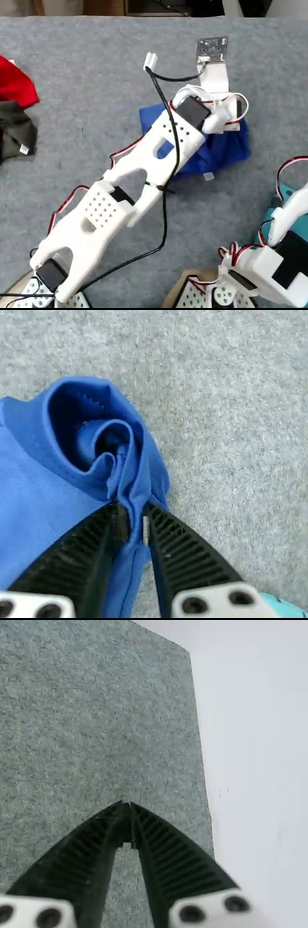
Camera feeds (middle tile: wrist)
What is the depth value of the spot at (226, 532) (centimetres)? Approximately 23.9 cm.
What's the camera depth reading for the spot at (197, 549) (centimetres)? I'd estimate 9.6 cm.
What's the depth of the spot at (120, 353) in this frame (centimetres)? It's about 23.0 cm away.
